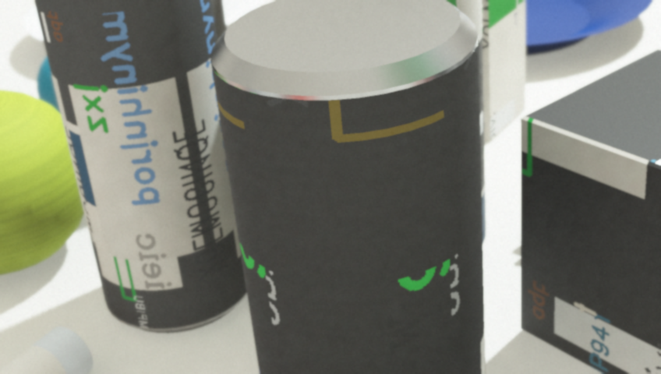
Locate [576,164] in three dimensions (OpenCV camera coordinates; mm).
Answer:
(69, -6, 293)

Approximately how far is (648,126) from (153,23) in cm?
14.3

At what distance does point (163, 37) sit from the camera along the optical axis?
305 mm

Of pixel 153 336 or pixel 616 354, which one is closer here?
pixel 616 354

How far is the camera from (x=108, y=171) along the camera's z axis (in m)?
0.324

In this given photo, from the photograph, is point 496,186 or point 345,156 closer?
point 345,156

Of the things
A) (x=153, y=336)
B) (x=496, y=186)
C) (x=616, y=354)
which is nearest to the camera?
(x=616, y=354)

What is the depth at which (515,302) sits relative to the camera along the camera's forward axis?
355 millimetres

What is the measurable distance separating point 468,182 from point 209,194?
0.350 ft

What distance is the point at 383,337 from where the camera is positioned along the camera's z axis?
0.859 feet

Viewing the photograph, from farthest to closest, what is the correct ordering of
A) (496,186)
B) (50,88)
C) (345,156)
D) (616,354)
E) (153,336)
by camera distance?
1. (50,88)
2. (496,186)
3. (153,336)
4. (616,354)
5. (345,156)

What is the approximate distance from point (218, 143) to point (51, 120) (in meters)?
0.084

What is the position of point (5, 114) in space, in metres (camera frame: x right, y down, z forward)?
(-0.116, -0.026, 0.372)

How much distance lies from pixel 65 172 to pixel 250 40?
0.150 meters

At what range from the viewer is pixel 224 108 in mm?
251

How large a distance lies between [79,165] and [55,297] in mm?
73

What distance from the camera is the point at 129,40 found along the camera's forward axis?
302 mm

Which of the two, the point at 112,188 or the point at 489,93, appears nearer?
the point at 112,188

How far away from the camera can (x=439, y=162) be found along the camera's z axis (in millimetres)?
245

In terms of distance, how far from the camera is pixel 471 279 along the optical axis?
0.272 metres

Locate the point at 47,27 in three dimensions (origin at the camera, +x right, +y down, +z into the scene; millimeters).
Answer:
(-84, -47, 309)

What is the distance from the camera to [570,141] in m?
0.292

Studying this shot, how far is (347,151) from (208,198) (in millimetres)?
109
